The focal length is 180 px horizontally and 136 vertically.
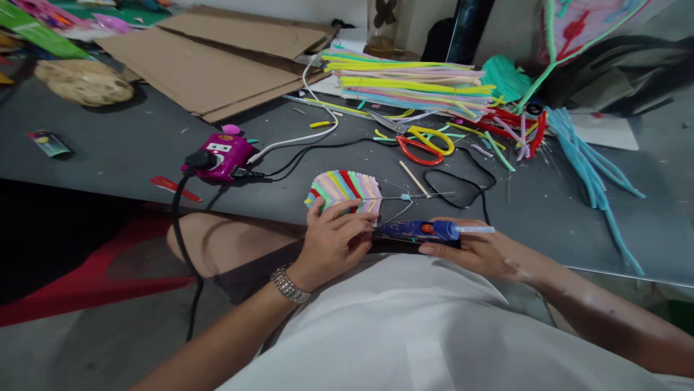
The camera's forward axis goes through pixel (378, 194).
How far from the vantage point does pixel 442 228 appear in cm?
18.2

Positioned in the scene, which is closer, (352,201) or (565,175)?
(352,201)

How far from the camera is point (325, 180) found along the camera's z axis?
0.298 metres

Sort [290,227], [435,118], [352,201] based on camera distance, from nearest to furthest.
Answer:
[352,201], [290,227], [435,118]

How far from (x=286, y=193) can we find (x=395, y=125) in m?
0.270

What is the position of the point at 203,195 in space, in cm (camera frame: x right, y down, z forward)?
(-27.5, 0.3, 27.8)

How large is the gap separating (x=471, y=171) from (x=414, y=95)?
8.98 inches

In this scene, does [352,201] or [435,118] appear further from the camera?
[435,118]

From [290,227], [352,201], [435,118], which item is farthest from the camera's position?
[435,118]

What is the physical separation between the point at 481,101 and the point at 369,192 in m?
0.327

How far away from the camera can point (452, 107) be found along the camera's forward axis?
0.352 metres

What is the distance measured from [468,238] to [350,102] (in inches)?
16.38

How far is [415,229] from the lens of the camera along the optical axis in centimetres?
20.3

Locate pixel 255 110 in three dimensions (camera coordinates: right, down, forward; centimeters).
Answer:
(-24.8, -22.6, 35.9)

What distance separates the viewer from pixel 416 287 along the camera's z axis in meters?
0.220

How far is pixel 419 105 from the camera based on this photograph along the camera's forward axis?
14.58 inches

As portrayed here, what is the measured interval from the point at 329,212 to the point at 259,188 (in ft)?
0.465

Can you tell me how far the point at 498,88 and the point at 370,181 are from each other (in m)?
0.412

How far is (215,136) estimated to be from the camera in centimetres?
28.8

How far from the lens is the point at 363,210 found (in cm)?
28.5

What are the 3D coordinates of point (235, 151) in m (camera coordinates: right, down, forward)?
(-0.229, -0.093, 0.284)

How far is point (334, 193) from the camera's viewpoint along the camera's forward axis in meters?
0.293
